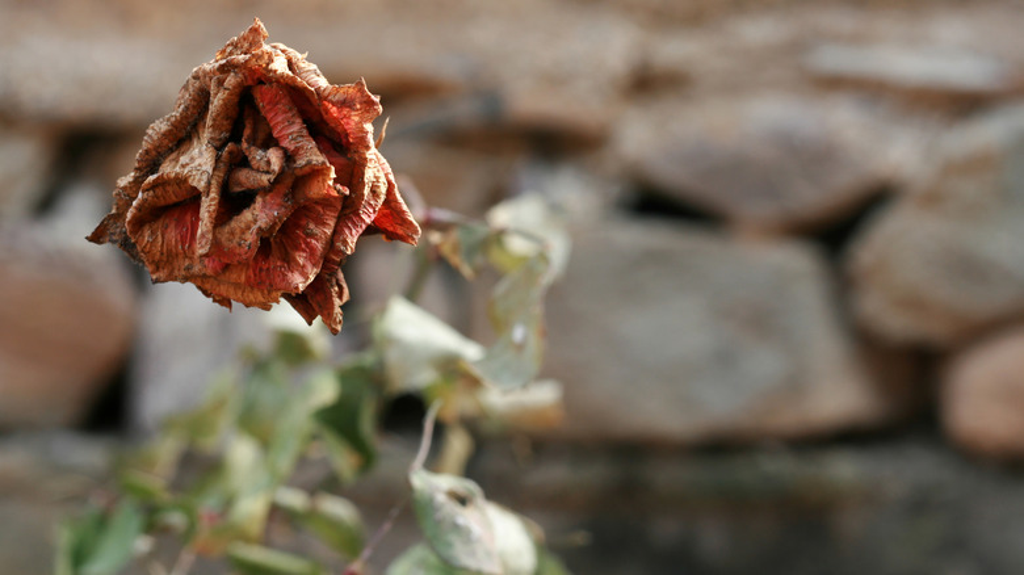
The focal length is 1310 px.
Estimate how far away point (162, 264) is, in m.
0.230
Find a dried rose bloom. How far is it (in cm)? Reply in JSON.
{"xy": [259, 183], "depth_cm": 22.5}
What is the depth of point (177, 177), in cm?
22.8
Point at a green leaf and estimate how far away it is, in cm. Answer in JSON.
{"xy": [516, 327], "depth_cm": 30.5}
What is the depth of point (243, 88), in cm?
22.9
